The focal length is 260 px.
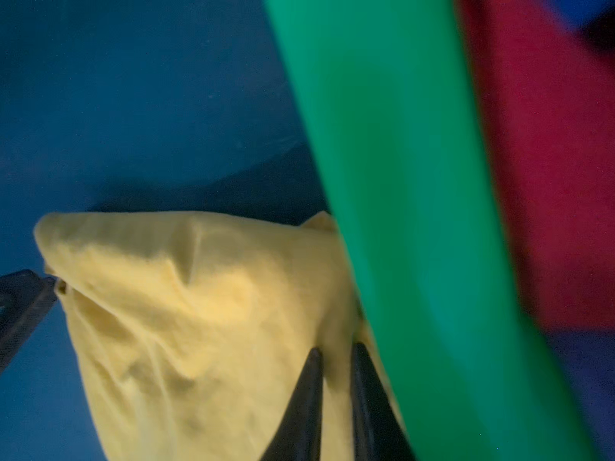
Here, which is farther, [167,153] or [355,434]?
[167,153]

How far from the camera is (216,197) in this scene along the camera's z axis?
0.500ft

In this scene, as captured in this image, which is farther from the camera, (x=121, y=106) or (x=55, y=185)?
(x=55, y=185)

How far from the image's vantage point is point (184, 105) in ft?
0.465

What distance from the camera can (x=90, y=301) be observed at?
16.9cm

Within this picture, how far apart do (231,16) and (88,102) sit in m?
0.106

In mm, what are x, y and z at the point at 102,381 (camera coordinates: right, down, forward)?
(-127, 88, 179)

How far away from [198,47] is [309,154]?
74 millimetres

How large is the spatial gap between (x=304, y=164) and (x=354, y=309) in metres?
0.069

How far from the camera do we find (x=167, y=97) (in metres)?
0.144

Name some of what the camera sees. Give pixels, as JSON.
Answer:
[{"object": "red tee", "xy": [585, 191]}]

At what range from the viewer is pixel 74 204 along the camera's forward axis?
0.638 feet

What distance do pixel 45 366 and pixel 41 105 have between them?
0.230 m

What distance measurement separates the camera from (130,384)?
0.165 meters

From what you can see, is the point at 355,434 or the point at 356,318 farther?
the point at 356,318

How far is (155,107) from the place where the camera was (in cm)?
14.8

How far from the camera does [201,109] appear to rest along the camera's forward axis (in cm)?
13.9

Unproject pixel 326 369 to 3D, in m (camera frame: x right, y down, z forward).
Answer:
(0.009, 0.053, 0.107)
